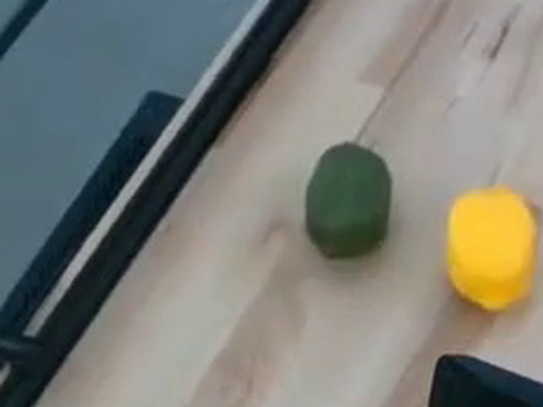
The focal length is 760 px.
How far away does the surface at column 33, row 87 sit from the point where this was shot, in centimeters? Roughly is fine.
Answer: About 200 centimeters from the camera.
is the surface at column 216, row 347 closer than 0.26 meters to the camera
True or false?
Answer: False.
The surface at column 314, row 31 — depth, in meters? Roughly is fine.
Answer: 0.62 meters or so.
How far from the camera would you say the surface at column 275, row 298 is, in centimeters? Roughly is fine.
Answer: The camera is 50 centimeters from the surface at column 275, row 298.
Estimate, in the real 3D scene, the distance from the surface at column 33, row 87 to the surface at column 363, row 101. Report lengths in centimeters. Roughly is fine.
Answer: Straight line: 161 centimeters.
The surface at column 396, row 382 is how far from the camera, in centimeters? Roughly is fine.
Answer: The depth is 45 centimeters.
